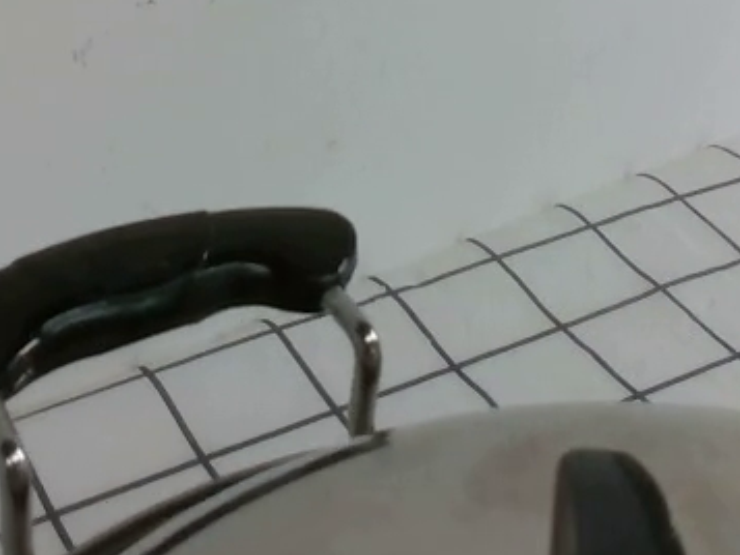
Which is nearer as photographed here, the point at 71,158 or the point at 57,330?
the point at 57,330

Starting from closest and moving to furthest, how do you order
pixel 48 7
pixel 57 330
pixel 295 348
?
pixel 57 330 < pixel 48 7 < pixel 295 348

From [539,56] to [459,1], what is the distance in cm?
5.4

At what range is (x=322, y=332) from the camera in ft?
1.63

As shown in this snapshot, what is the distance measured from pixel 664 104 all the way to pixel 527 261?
0.315 ft

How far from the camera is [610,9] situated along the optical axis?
487 millimetres

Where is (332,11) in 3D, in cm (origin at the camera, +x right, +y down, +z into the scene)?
(-1.2, -8.8, 41.0)

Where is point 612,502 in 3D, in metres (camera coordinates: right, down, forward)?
(0.019, 0.018, 0.100)

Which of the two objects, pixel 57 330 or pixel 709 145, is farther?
pixel 709 145

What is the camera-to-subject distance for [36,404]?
44.2 cm

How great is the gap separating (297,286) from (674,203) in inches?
14.25

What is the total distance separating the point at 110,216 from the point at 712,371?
0.750 ft

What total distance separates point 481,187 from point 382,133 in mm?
67

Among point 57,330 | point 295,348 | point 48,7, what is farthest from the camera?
point 295,348

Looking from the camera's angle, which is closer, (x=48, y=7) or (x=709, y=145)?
(x=48, y=7)

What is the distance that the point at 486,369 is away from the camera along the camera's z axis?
0.46m

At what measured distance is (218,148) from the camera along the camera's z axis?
1.357 ft

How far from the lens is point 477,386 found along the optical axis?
1.488ft

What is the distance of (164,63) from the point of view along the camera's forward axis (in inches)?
15.07

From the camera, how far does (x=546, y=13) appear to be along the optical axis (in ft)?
1.53

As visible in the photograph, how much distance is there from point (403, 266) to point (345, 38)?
0.12m

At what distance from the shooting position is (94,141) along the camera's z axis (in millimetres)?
384

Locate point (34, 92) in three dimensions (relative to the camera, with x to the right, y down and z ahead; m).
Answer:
(-0.098, -0.054, 0.362)
